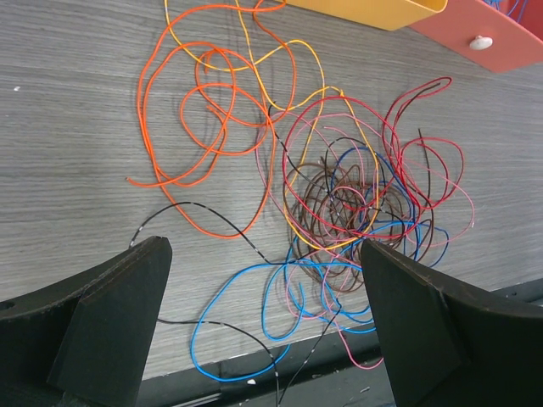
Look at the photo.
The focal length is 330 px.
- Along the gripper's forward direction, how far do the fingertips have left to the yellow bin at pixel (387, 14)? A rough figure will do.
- 25 centimetres in the pointing direction.
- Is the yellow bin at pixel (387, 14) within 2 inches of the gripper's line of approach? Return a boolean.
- false
